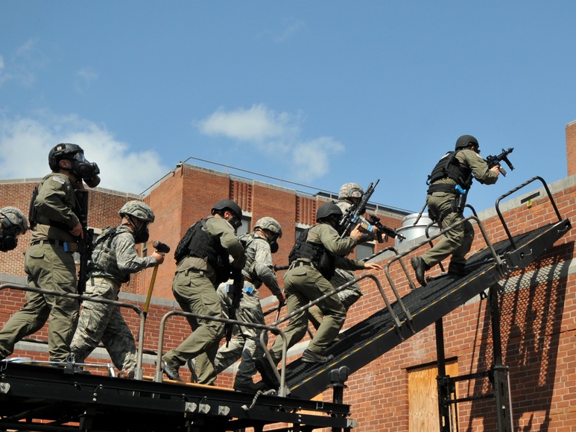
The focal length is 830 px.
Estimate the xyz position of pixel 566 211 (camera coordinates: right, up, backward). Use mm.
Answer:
(4313, 74, -12892)

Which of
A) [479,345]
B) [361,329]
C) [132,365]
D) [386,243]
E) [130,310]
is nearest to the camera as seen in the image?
[132,365]

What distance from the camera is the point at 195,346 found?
8.77 m

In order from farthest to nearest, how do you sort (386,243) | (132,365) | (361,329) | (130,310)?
(386,243) > (130,310) > (361,329) > (132,365)

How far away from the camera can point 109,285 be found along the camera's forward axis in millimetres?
9163

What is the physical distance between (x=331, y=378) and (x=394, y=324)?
1.82m

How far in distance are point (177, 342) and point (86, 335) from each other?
32.3ft

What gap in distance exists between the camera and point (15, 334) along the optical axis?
772cm

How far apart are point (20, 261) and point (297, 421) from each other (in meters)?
36.3

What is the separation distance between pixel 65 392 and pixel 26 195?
37551 mm

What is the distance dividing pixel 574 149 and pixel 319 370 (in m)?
34.7

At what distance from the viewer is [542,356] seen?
12.5 meters

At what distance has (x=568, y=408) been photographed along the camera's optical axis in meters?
11.9

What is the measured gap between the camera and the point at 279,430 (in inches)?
312

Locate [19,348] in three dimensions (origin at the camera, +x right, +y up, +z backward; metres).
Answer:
(-5.53, -2.74, -16.94)

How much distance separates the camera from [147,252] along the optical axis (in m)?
41.2

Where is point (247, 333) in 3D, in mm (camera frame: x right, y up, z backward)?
(-603, -1726, -12149)

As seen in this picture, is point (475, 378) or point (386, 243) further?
point (386, 243)

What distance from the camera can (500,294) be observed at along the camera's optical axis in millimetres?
13524

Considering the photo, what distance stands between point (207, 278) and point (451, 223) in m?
4.06

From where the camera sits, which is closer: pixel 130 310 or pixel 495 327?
pixel 495 327

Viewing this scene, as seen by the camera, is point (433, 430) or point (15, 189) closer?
point (433, 430)

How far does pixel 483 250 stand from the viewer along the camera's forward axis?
12903mm
